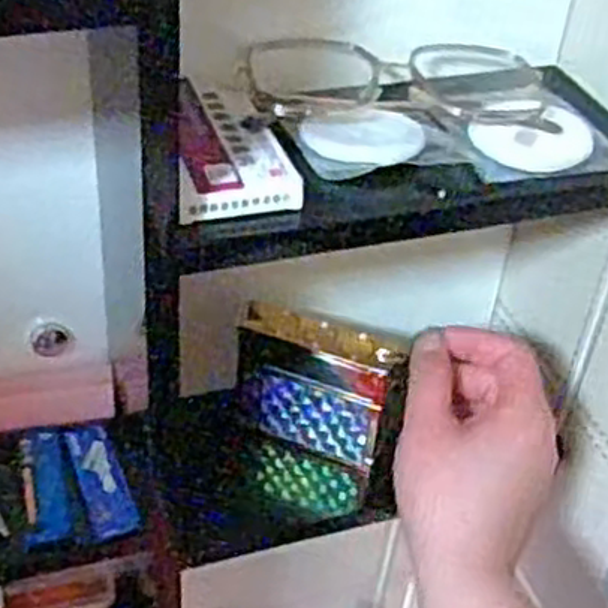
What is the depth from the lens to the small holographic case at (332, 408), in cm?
54.2
